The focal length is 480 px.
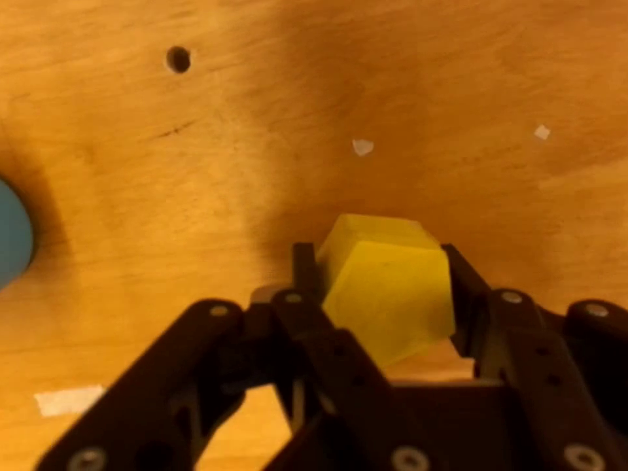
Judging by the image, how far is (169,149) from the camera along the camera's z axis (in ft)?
0.612

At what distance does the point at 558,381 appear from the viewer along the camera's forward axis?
0.296ft

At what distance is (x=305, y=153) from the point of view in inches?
7.20

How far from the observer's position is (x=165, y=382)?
0.299 feet

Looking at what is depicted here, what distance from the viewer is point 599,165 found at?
0.176m

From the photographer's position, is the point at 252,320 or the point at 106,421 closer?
the point at 106,421

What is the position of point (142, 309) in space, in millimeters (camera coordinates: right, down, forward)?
(-75, 32, 208)

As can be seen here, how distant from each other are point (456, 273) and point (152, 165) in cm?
12.2

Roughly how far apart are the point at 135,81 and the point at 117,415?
0.449 feet

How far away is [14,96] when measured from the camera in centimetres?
18.6

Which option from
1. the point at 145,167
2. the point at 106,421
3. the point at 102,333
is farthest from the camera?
the point at 102,333

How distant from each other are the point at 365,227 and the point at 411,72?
62 mm

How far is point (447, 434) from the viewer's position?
0.277 ft

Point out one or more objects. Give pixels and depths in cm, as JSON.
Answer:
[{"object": "block", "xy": [392, 294], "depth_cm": 14.2}, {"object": "white tape strip", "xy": [69, 400], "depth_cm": 22.6}]

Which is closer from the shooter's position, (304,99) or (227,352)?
(227,352)

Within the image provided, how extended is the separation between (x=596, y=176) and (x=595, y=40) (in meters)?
0.046

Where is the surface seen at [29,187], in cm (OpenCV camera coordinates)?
(-11.9, -2.0, 19.6)

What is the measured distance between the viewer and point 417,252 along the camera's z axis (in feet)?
0.463
